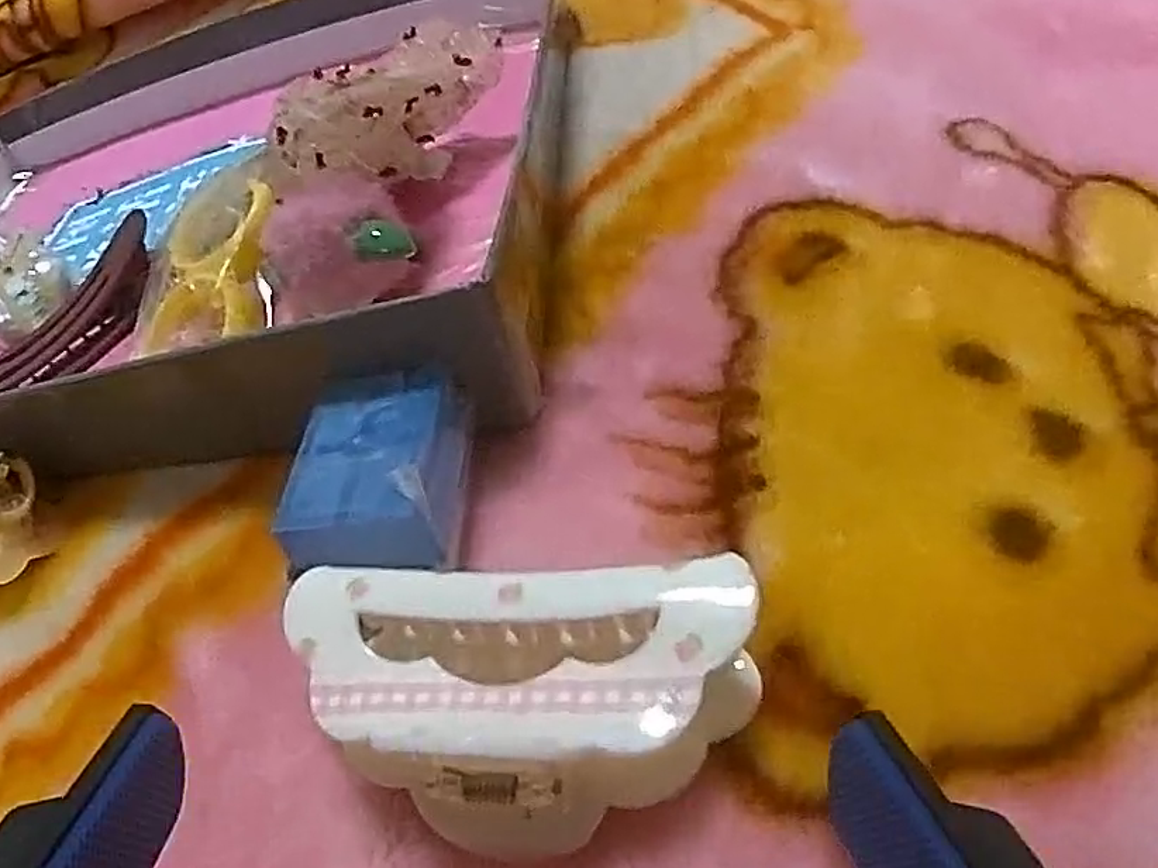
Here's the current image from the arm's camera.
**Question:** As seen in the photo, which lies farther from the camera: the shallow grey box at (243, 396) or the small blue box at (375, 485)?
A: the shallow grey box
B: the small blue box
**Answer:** A

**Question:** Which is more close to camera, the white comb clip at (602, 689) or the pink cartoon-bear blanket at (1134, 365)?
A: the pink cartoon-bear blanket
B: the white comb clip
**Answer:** B

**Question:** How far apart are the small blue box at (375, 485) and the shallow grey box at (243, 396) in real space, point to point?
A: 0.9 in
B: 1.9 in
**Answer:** B

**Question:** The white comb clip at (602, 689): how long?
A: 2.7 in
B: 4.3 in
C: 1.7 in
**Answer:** A

